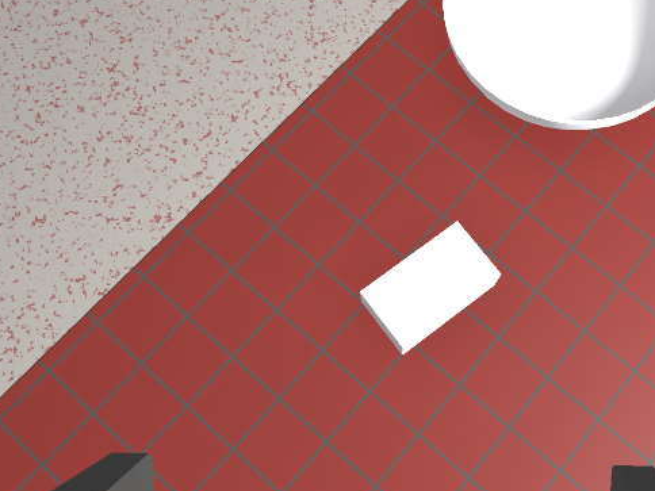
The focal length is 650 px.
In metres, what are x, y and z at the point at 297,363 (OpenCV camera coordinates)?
(-0.019, 0.078, 0.430)

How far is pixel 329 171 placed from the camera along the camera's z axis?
470 millimetres

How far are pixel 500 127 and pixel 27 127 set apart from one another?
132.7 cm

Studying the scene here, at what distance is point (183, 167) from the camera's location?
1472 millimetres

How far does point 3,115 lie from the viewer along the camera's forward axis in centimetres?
154.8

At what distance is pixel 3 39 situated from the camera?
5.282 feet

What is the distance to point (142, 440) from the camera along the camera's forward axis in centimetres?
42.4

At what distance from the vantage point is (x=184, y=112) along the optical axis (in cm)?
151.3

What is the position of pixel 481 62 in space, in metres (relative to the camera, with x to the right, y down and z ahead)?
(0.114, -0.134, 0.472)

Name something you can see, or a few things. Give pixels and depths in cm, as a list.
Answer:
- block [429, 287]: 40.7 cm
- bowl [573, 30]: 48.4 cm

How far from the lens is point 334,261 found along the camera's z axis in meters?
0.45

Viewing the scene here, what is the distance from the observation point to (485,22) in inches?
19.13
